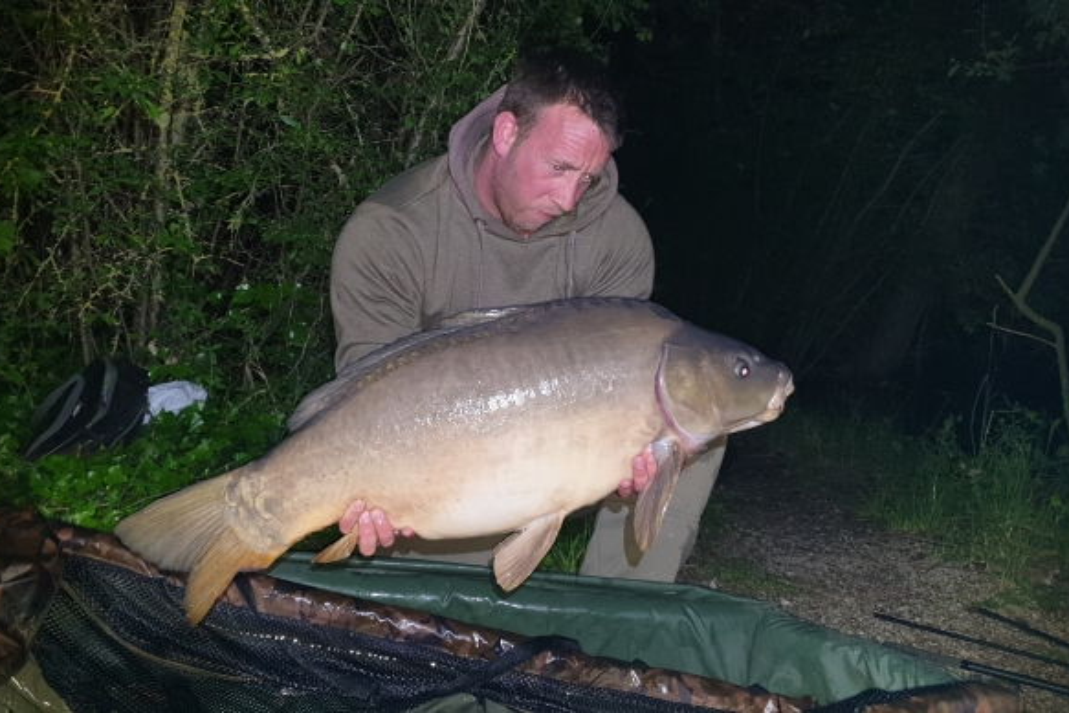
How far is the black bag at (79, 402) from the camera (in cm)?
364.8
